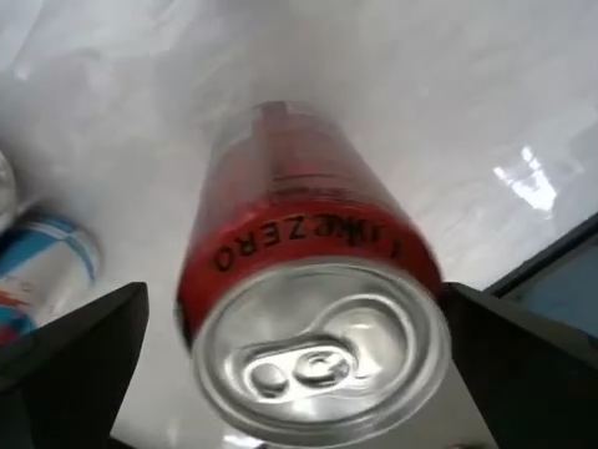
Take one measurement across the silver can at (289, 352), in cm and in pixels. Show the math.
True size: about 5.4 cm
Edge pixels: (192, 352), (449, 352)
Apparent size = 449 - 192 = 257 px
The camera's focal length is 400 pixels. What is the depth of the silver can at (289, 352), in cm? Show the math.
Depth = focal length * true size / apparent size = 400 * 5.4 / 257 = 8.4 cm
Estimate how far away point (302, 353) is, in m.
0.084
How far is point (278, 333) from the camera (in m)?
0.084
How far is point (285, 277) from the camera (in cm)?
7.9
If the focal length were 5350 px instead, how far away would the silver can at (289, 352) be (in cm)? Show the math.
Depth = focal length * true size / apparent size = 5350 * 5.4 / 257 = 112.4 cm
